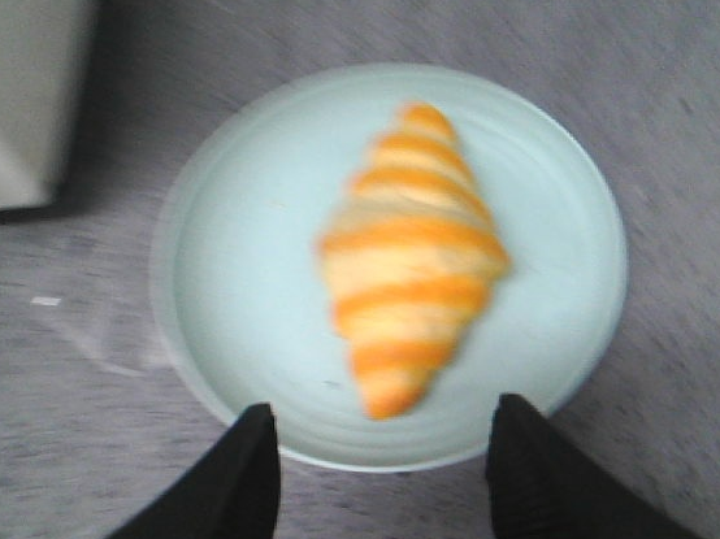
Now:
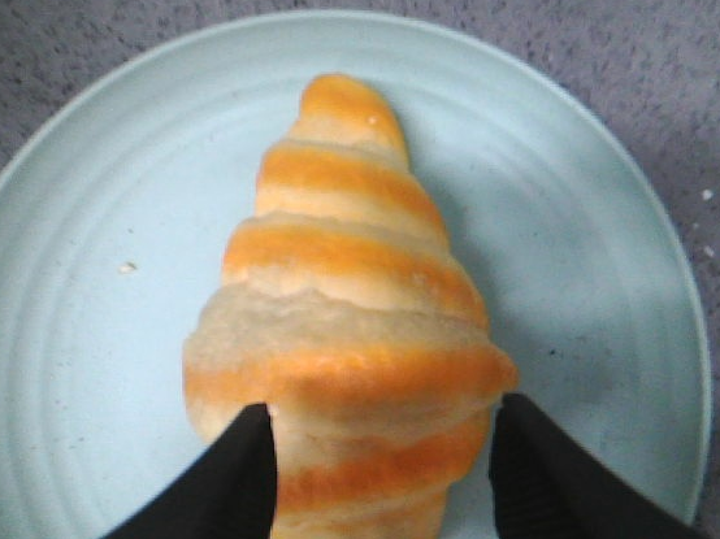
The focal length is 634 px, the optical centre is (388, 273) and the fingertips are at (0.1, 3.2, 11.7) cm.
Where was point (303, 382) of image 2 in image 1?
[396, 235]
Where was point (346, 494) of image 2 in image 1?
[410, 299]
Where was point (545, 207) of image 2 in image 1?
[537, 189]
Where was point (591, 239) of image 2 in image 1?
[563, 207]
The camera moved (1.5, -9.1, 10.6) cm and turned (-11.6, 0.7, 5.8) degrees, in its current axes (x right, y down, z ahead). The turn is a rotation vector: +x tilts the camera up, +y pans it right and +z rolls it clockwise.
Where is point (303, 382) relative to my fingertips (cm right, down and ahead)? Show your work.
In image 1: (396, 235)
Lens distortion: small
Corrected for the turn = (396, 235) rotated by (11.6, -0.7, -5.8) degrees = (378, 103)
Parallax in y = 103 − 382 = -279 px
Pixels from centre = 103 − 273 = -170 px
Depth = (focal length × move down − pixels from centre × move ahead) / parallax = (634 × (-9.1) − (-170) × 10.6) / (-279) = (-5769.4 − (-1802)) / (-279) = -3967.4 / (-279) = 14.2 cm
Right of the camera = (x − centre x) × depth / focal length = (303 − 388) × 14.2 / 634 = -1.9 cm
Down from the camera = (y − centre y) × depth / focal length = (382 − 273) × 14.2 / 634 = 2.4 cm
Offset = (right, down, depth) − fingertips = (-1.9, 2.4, 14.2) − (0.1, 3.2, 11.7) = (-2.0, -0.8, 2.5) cm
If I closed now, would that point be between the fingertips? no
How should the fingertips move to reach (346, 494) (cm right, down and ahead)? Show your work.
In image 1: (410, 299)
Lens distortion: small
Corrected for the turn = (410, 299) rotated by (11.6, -0.7, -5.8) degrees = (398, 168)
Parallax in y = 168 − 494 = -326 px
Pixels from centre = 168 − 273 = -105 px
Depth = (focal length × move down − pixels from centre × move ahead) / parallax = (634 × (-9.1) − (-105) × 10.6) / (-326) = (-5769.4 − (-1113)) / (-326) = -4656.4 / (-326) = 14.3 cm
Right of the camera = (x − centre x) × depth / focal length = (346 − 388) × 14.3 / 634 = -0.9 cm
Down from the camera = (y − centre y) × depth / focal length = (494 − 273) × 14.3 / 634 = 5.0 cm
Offset = (right, down, depth) − fingertips = (-0.9, 5.0, 14.3) − (0.1, 3.2, 11.7) = (-1.0, 1.8, 2.6) cm
If I closed now, would that point be between the fingertips? no
